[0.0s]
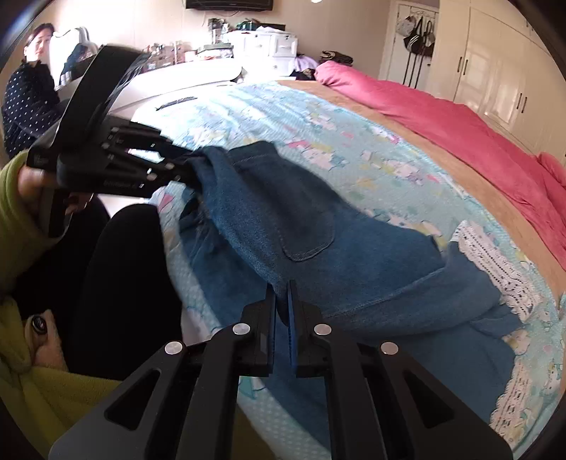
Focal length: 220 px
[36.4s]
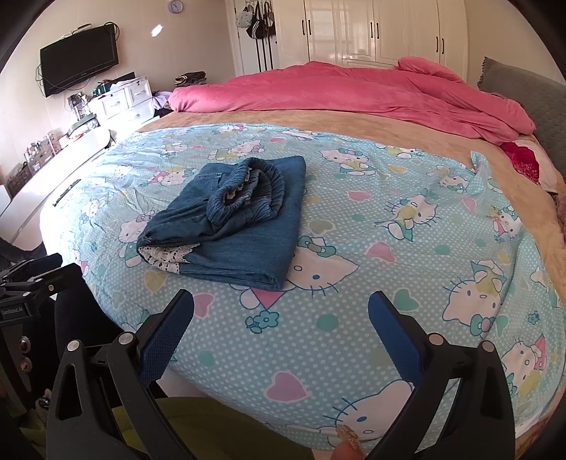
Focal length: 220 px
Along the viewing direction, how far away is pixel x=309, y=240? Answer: 0.245 meters
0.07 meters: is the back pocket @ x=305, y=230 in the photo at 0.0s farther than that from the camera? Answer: yes
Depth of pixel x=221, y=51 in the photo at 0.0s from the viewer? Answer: 1.126 meters
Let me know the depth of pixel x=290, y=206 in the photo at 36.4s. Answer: 0.270 meters
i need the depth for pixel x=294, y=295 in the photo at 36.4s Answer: 0.192 meters
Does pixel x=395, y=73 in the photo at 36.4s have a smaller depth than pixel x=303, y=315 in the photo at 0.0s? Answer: no
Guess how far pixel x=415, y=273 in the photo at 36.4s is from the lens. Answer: 0.197 meters
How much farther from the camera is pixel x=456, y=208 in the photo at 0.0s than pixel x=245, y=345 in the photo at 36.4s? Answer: 0.134 meters
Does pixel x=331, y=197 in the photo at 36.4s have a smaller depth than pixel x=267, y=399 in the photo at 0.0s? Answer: no
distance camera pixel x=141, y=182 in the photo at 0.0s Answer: 0.126 meters
